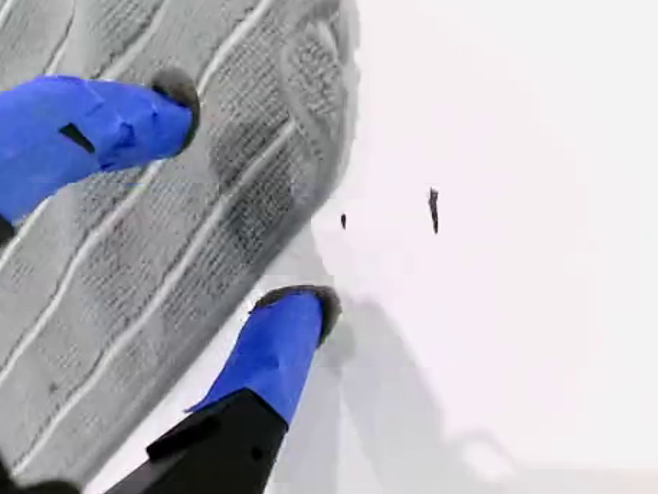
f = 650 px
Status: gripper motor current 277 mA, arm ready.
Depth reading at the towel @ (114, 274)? 0.19 metres.
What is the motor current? 277 mA
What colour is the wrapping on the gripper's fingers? Blue
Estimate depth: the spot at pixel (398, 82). 0.15 metres.
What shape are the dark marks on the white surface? Short, thin streaks
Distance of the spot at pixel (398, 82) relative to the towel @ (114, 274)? 0.10 metres.
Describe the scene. Two gripper fingers with dark tips reach in from the left, next to a folded grey cloth with pale stripes. The cloth lies on a plain white surface that has two small dark marks and some soft shadows.
